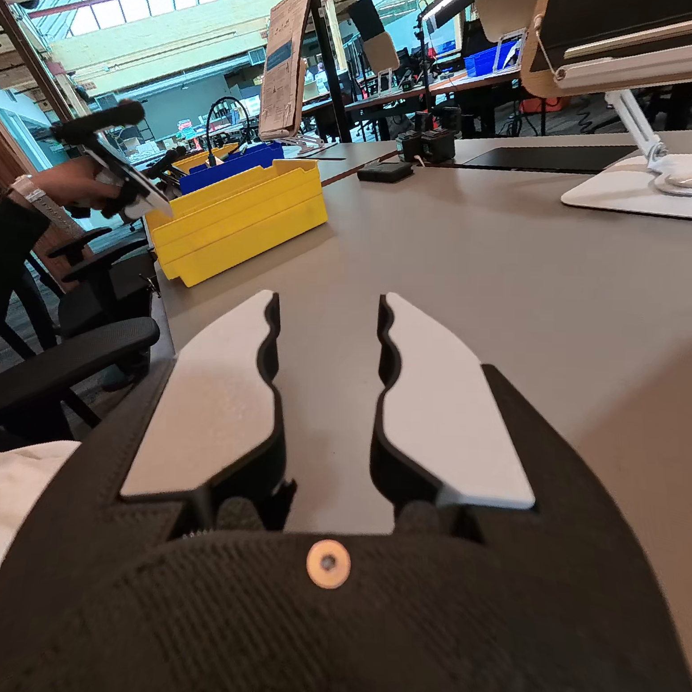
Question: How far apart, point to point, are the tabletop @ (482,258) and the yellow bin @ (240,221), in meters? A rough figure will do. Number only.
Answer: 0.36

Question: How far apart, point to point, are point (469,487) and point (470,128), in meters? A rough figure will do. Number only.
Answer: 2.89

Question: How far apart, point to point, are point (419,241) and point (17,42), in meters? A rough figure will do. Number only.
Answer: 6.36

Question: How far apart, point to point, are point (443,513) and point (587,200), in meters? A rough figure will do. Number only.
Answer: 0.49

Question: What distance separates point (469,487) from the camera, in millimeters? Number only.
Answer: 69

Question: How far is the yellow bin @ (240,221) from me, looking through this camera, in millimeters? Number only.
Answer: 535

